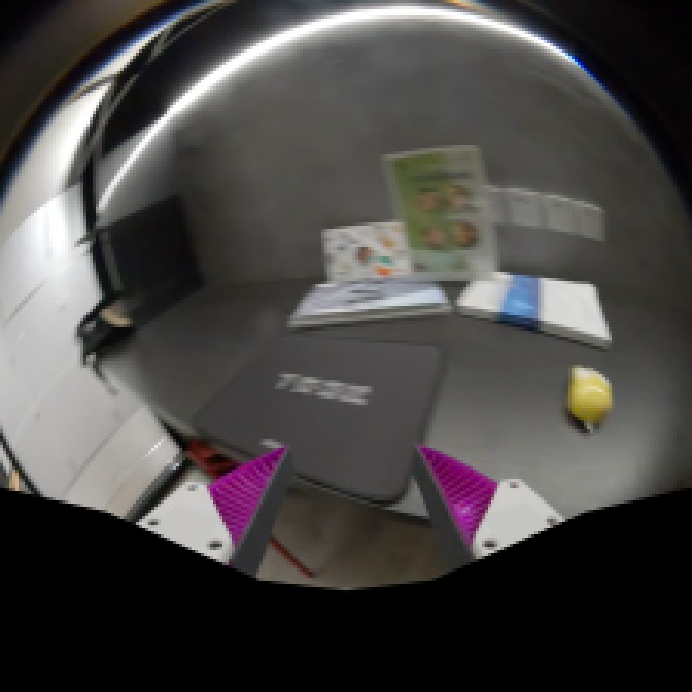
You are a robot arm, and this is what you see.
[request] Does the camera see point 378,560 from a shorter distance than point 267,180?
[reply] no
[request] How far are point 403,134 and point 409,498 from each other in inches? Reply in plain English.
[reply] ~28.3 inches
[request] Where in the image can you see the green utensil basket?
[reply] I don't see a green utensil basket.
[request] Is the dark mouse mat at 319,406 less than 8 inches out from the lens?
[reply] no
